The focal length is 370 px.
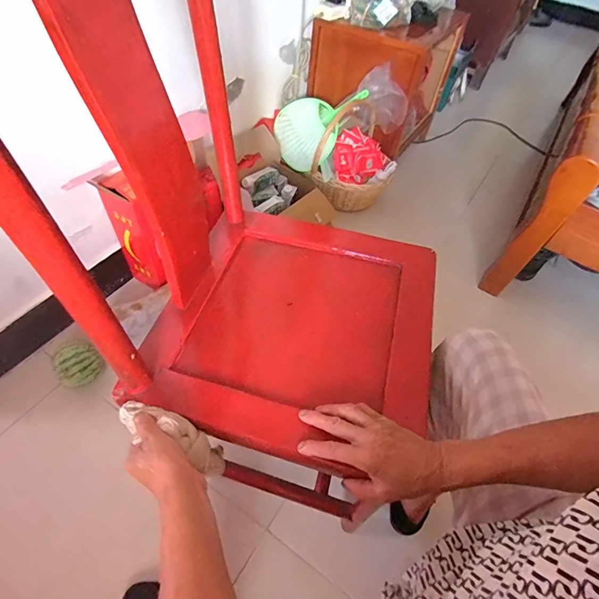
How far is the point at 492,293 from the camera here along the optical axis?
3.997 ft

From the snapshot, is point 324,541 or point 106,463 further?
point 106,463

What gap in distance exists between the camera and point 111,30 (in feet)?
1.148

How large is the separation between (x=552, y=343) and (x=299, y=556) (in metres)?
1.025

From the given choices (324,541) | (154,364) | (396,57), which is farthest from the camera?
(396,57)

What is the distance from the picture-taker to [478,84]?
7.603ft

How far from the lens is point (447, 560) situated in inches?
16.10

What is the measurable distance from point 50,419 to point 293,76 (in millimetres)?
1337

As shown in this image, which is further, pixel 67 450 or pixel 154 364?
pixel 67 450

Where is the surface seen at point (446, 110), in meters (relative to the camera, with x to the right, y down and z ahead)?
(0.850, -1.097, 2.160)

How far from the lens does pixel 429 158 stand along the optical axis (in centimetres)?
184.3

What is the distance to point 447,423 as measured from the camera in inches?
21.35

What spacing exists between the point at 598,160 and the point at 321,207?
0.734 meters

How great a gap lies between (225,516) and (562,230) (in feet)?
3.518

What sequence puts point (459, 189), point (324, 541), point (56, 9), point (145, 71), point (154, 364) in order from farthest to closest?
point (459, 189) > point (324, 541) > point (154, 364) > point (145, 71) > point (56, 9)

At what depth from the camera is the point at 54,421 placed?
0.952 meters

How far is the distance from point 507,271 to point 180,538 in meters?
1.142

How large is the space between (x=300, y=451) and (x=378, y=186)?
107.8 cm

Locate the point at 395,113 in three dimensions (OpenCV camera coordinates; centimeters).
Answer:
(34.3, -66.4, 132.9)

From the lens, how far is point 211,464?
446 millimetres

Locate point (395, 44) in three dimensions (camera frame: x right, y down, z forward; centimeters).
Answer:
(33.1, -88.0, 128.5)

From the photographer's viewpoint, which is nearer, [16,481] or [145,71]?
[145,71]

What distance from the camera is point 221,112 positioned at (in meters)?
0.556
